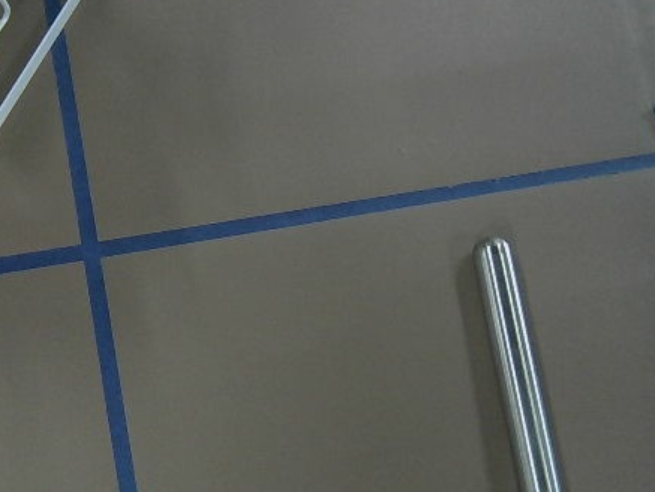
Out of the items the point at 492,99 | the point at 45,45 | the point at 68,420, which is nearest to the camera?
the point at 68,420

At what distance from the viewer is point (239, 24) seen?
1.499ft

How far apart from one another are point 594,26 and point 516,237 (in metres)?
0.170

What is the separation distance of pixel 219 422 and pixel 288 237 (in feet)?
0.398

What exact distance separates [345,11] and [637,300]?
279 millimetres

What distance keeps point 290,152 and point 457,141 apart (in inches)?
4.55

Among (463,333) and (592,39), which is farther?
(592,39)

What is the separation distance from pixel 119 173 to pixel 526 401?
0.290m

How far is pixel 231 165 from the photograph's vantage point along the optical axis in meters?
0.442

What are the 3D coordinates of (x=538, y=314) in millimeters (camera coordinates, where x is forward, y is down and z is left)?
(472, 45, -139)

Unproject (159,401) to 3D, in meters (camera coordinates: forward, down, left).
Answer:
(0.410, 0.093, 0.100)

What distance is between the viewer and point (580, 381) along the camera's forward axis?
47.1cm

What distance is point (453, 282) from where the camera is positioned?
462mm

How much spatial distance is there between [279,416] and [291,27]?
253 millimetres

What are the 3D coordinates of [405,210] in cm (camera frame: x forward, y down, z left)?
(46.3, -2.3, -5.1)

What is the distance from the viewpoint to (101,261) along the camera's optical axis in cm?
41.5

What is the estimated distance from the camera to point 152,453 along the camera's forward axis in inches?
15.92

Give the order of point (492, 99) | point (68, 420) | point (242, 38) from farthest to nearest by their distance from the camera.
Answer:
point (492, 99) > point (242, 38) > point (68, 420)

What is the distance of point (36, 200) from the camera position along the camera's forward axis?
41.1 centimetres

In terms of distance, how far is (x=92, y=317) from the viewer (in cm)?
40.9

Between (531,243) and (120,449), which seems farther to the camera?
(531,243)

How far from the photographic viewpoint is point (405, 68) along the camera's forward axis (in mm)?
478
